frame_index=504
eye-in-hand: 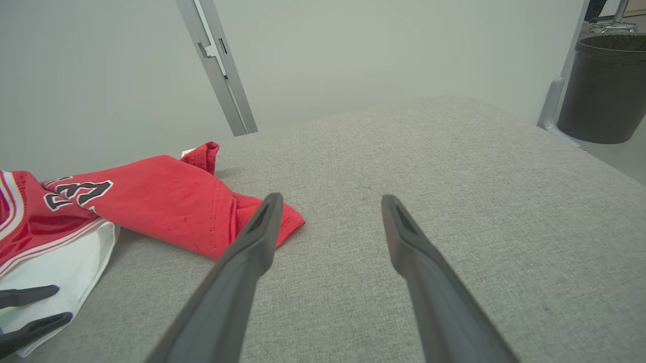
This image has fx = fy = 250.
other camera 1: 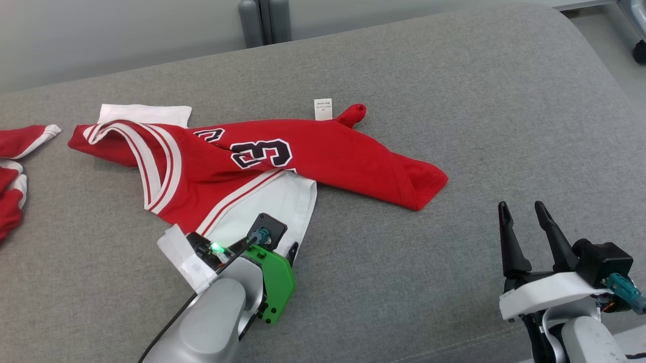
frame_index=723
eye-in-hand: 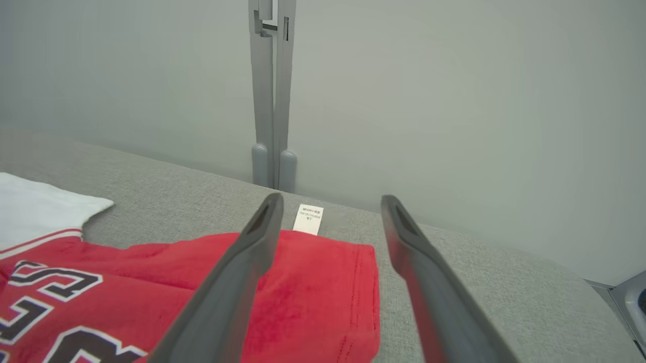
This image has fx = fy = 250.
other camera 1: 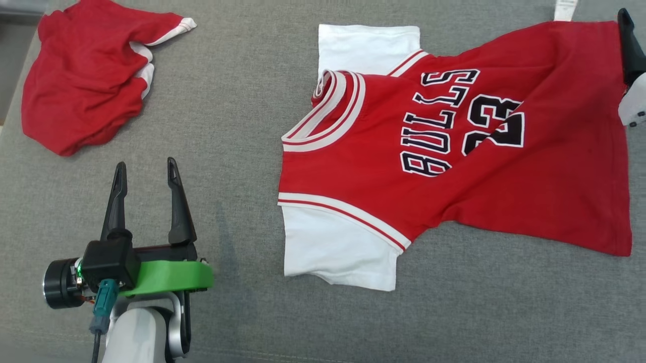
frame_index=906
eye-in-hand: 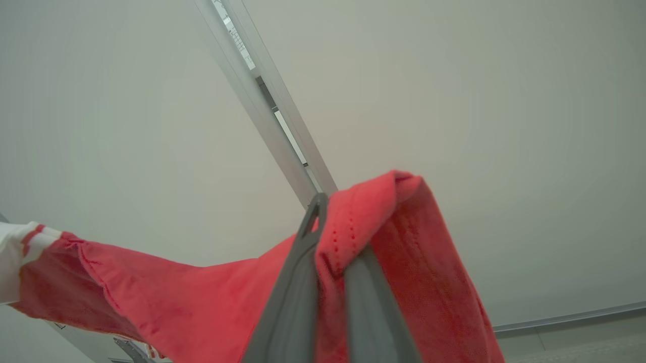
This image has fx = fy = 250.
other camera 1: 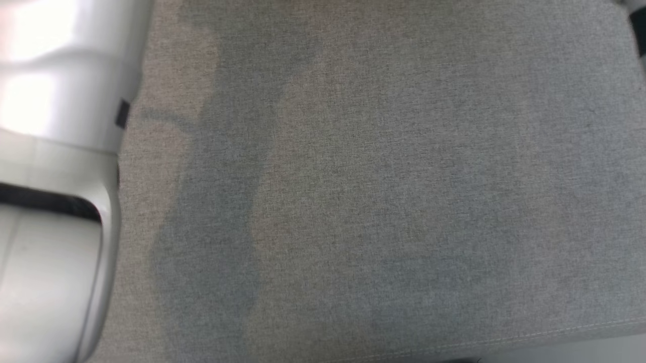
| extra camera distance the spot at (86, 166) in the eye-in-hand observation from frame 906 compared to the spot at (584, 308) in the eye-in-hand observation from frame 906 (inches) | 4 |
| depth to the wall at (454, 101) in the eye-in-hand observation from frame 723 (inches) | 17 |
